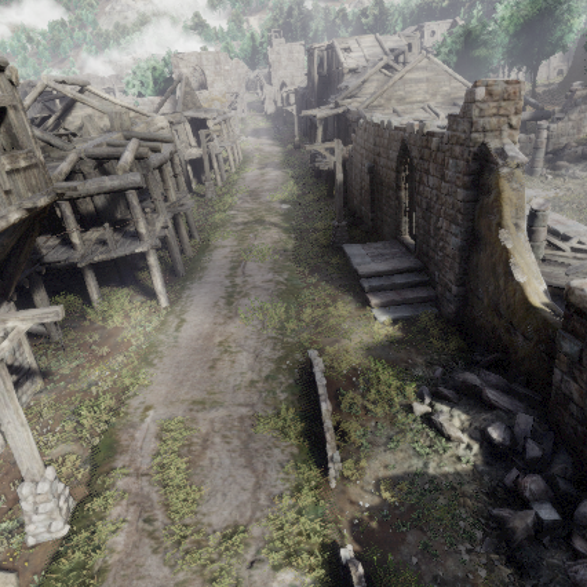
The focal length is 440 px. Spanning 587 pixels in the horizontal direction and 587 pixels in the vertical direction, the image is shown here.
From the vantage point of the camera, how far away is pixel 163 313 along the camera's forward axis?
1578 centimetres

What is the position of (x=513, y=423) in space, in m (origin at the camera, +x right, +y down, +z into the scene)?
(4.72, 2.78, 9.93)

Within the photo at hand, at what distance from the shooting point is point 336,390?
11.6 m

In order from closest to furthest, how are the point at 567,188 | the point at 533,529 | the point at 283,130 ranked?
the point at 533,529 → the point at 567,188 → the point at 283,130

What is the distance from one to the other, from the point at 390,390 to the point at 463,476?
102 inches

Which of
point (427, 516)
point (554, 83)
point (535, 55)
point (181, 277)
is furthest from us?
point (554, 83)

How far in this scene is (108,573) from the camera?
26.0ft

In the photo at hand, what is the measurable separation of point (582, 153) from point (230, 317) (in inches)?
848

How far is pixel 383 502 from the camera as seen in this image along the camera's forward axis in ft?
29.7

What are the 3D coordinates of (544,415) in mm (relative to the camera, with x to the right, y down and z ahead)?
(5459, 2628, 10046)

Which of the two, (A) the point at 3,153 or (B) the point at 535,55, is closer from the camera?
(A) the point at 3,153

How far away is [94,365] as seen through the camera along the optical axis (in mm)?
13414

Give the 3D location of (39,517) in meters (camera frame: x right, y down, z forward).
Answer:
(-4.93, 4.30, 8.55)

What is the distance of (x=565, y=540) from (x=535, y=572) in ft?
2.39

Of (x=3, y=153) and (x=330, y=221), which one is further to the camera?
(x=330, y=221)

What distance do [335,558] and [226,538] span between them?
1.99 m

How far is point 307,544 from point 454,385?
5214mm

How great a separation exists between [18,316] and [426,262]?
12879mm

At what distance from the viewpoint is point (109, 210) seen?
17161 millimetres

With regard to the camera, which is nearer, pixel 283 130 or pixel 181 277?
pixel 181 277

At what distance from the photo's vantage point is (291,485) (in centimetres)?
926

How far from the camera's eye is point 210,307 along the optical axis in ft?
51.0

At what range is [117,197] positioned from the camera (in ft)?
61.2
